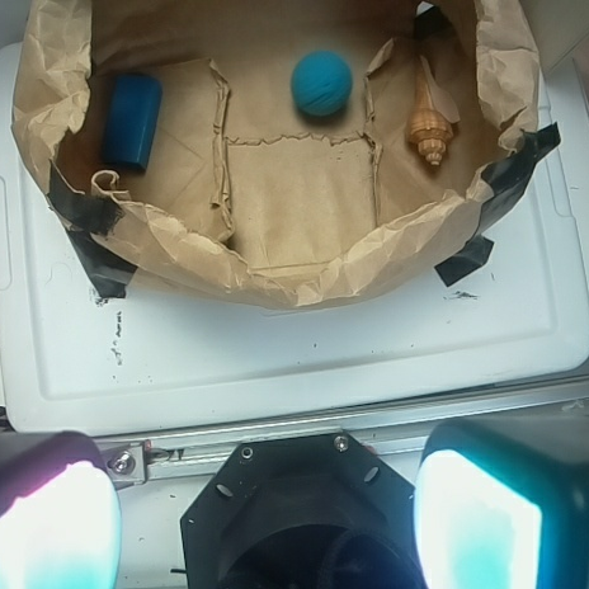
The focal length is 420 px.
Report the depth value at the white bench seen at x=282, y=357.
287 mm
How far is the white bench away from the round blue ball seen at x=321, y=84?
183 mm
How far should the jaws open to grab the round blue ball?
41 mm
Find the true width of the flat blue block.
34 mm
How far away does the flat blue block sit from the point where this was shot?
287 mm
